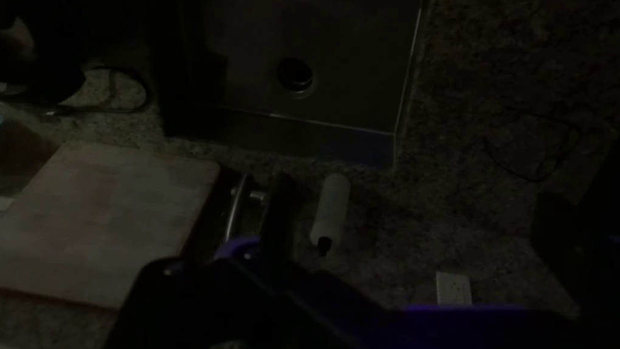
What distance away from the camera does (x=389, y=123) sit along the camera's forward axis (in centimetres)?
104.8

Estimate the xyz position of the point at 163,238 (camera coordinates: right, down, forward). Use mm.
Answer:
(-286, 124, 885)

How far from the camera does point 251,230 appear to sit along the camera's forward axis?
0.969 metres

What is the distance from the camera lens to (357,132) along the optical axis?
1.065m

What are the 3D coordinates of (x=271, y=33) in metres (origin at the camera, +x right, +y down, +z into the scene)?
(-0.085, -0.312, 0.983)

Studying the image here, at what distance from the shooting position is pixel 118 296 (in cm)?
79.7

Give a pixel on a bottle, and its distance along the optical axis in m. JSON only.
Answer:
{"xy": [332, 207], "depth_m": 0.921}

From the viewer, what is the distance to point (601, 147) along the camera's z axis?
2.732 feet

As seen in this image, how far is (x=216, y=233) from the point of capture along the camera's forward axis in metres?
0.945

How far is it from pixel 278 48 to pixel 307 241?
0.436 meters

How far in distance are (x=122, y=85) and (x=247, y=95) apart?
0.280 m

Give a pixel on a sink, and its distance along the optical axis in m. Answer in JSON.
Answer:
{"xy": [336, 40], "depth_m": 0.960}

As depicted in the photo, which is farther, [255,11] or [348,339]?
[255,11]

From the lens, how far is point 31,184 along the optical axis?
3.199ft

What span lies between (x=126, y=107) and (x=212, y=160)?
0.214 metres

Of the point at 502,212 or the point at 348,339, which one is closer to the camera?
the point at 348,339

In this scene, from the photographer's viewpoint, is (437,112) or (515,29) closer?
(515,29)

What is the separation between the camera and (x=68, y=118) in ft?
3.412

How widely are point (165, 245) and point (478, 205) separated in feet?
2.192

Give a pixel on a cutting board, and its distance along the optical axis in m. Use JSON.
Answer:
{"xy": [106, 210], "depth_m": 0.930}
